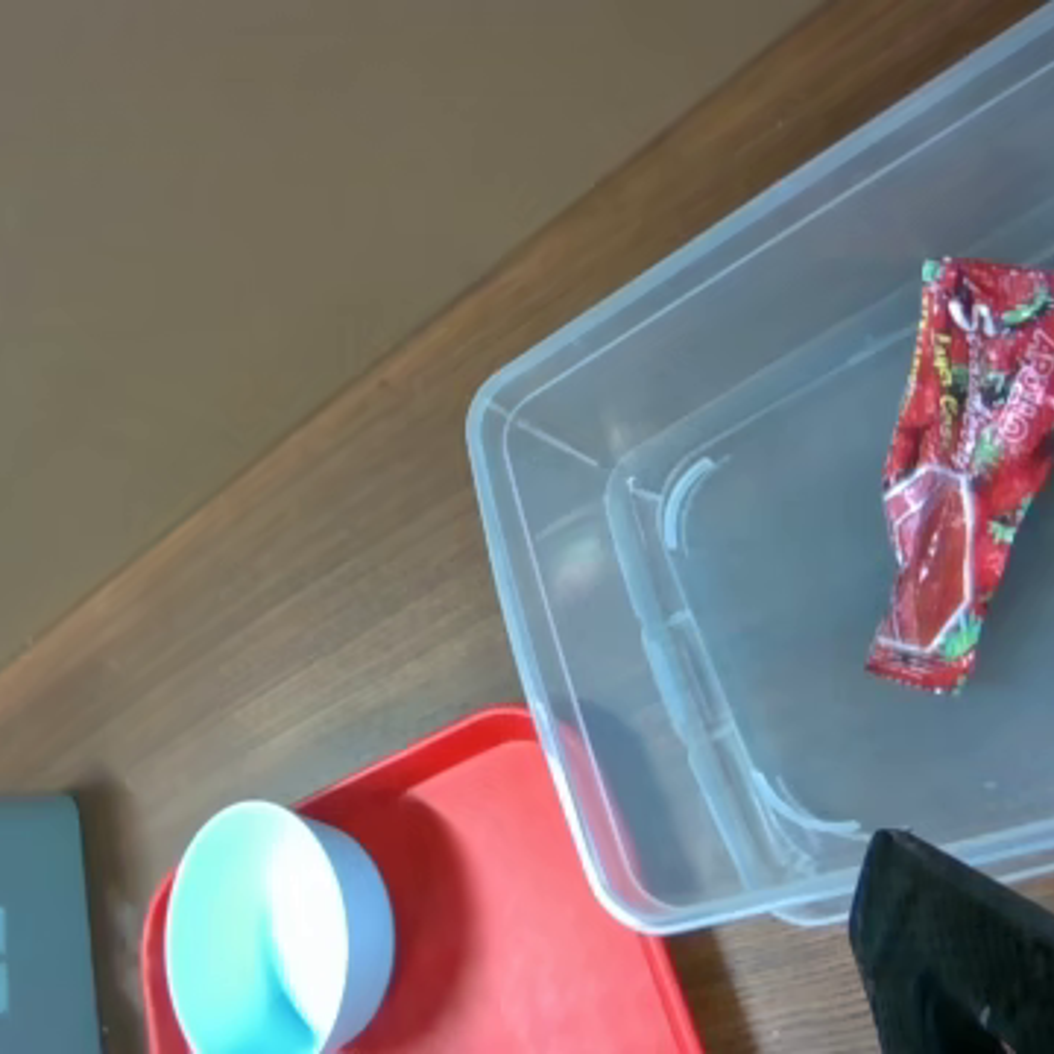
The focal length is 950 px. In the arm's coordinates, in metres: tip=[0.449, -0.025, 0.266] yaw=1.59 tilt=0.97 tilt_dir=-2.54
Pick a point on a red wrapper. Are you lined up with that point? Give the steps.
Red wrapper: pixel (1008, 317)
Where the gripper would land, going straight down: (950, 857)
Gap right in the image ≈ 0.048 m
Gap up in the image ≈ 0.160 m
Image right, in the arm's axes = (cos(yaw), sin(yaw)) = (cos(1.59), sin(1.59)) = (-0.019, 1.000)
Image up, in the arm's axes = (-sin(yaw), cos(yaw)) = (-1.000, -0.019)
Move = gap right × image right + gap up × image up = 0.048 × (-0.019, 1.000) + 0.160 × (-1.000, -0.019) = (-0.161, 0.045) m
New position = tip + move = (0.449, -0.025) + (-0.161, 0.045) = (0.288, 0.020) m
Distance to move = √((-0.161)² + 0.045²) = 0.167 m
Lined up (within 0.02 m)? 0.167 ≥ 0.02, so no
